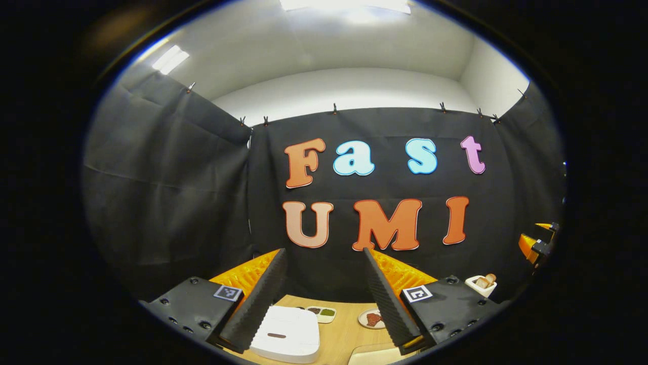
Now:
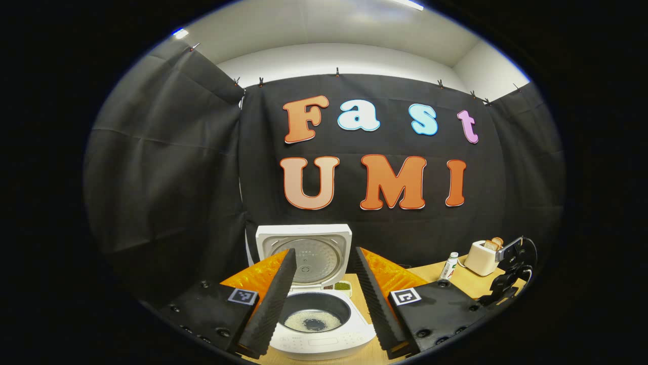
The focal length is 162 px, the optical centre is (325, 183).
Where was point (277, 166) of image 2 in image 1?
[280, 208]
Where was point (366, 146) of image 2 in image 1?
[360, 190]
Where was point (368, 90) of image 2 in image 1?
[364, 129]
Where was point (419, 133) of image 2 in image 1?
[416, 172]
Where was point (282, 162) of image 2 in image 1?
[284, 205]
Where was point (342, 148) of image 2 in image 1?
[337, 193]
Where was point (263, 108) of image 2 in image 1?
[268, 149]
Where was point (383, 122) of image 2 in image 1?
[378, 165]
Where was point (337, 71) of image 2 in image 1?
[334, 107]
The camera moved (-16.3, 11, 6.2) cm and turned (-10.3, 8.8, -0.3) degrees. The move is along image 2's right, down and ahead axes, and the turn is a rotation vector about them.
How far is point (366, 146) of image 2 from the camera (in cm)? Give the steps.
Same point in image 1: (360, 190)
Lens distortion: too large to triangulate
Depth by eye: about 83.1 cm
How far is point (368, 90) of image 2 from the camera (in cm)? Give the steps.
Same point in image 1: (364, 129)
Lens distortion: too large to triangulate
Depth by eye: about 85.4 cm
